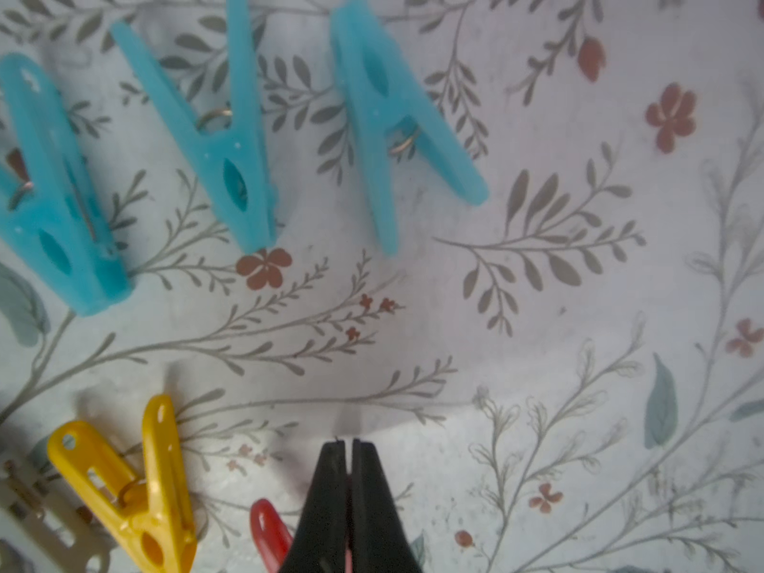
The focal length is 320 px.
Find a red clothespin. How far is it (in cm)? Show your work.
Pixel: (267, 533)
Edges: (254, 542), (286, 527)
Span in pixels = sqrt((286 - 254)^2 + (542 - 527)^2) = 35 px
Real span ≈ 1.0 cm
Depth = focal length * real span / span in pixels = 320 * 1.0 / 35 = 9.1 cm
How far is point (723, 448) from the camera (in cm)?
12.2
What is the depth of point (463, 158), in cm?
8.2
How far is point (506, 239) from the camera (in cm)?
9.8
